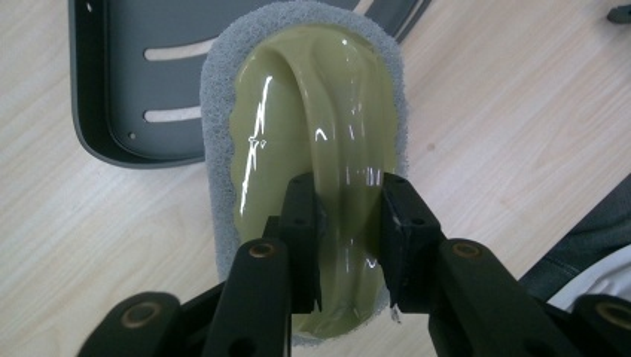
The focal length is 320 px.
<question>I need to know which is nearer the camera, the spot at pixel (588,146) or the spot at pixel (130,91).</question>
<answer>The spot at pixel (130,91).</answer>
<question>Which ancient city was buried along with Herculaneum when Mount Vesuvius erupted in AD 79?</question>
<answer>Pompeii was buried in that eruption.</answer>
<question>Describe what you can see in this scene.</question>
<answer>A black two-fingered gripper is at a grey sponge scrubber with a glossy olive-green handle, above a pale wood-look surface. Behind the scrubber is part of a dark grey tray or rack with slots. Some dark fabric and something white show at the lower right edge.</answer>
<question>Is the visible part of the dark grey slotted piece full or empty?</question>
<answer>It looks empty.</answer>
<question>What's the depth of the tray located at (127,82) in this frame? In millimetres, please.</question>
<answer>210 millimetres.</answer>
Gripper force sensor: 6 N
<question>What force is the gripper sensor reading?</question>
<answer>The gripper force sensor reads 6 N.</answer>
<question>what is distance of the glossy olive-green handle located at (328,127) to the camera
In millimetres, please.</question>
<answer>93 millimetres.</answer>
